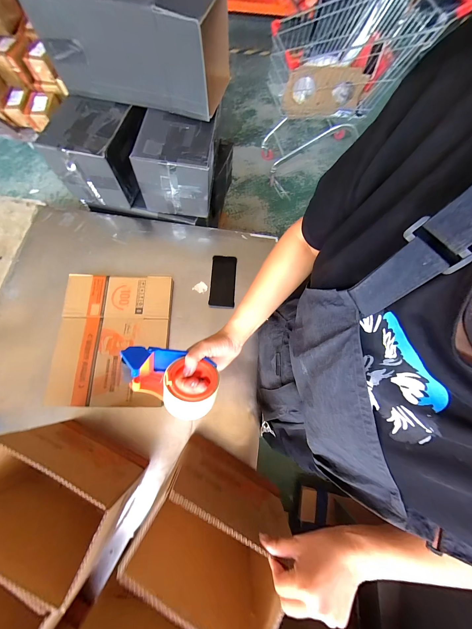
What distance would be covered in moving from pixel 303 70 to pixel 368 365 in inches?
72.31

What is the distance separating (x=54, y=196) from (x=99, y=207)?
1.805 metres

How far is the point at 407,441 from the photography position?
0.202 meters

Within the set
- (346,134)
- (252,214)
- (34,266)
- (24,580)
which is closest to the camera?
(24,580)

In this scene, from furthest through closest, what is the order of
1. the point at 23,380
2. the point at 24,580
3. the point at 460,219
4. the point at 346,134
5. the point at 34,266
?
the point at 346,134, the point at 34,266, the point at 23,380, the point at 24,580, the point at 460,219

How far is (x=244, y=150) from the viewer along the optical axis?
7.184ft

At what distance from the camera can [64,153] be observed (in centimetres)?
62.3

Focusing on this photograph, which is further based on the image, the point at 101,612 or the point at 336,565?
the point at 101,612

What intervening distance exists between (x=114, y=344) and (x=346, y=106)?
2001 millimetres

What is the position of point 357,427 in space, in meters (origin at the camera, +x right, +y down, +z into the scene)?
(0.113, 0.106, 0.232)

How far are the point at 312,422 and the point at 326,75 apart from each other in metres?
1.946

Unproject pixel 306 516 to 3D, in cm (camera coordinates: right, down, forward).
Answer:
(32.8, 95.1, 117.2)

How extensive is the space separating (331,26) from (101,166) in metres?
2.016

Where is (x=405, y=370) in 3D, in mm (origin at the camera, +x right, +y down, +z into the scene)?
(138, 45, 202)

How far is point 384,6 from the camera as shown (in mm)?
1502

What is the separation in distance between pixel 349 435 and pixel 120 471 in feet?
1.532

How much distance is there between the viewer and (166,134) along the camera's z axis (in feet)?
2.064

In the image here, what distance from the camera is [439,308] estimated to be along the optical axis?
168mm

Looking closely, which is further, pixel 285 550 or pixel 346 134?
pixel 346 134

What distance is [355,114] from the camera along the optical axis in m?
1.589

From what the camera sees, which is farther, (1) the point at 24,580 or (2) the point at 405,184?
(1) the point at 24,580

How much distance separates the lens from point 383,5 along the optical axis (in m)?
1.505

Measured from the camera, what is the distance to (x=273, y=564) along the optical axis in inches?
13.63
